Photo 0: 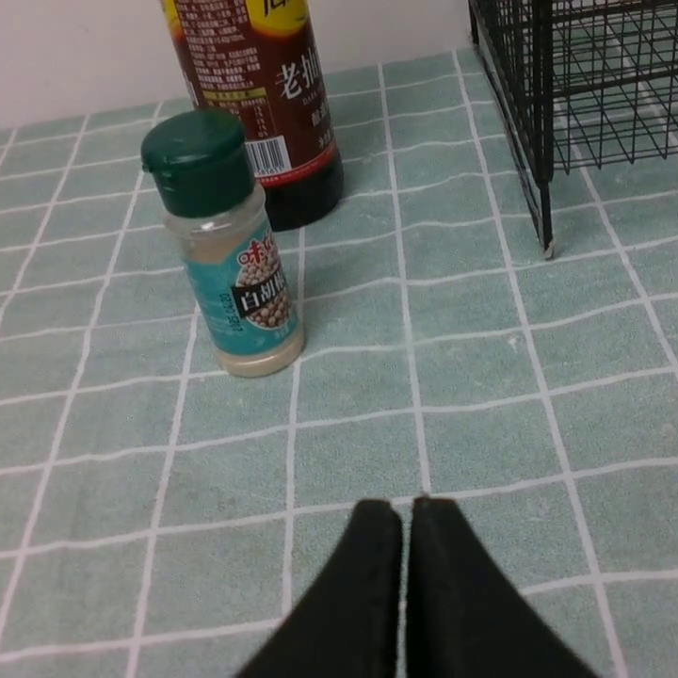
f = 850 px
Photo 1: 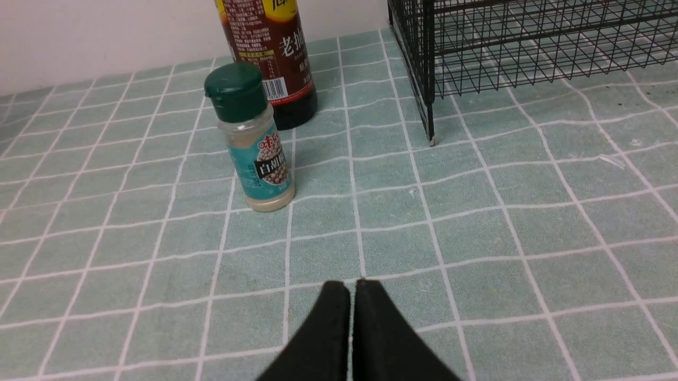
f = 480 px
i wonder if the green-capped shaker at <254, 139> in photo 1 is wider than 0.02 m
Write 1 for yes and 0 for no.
1
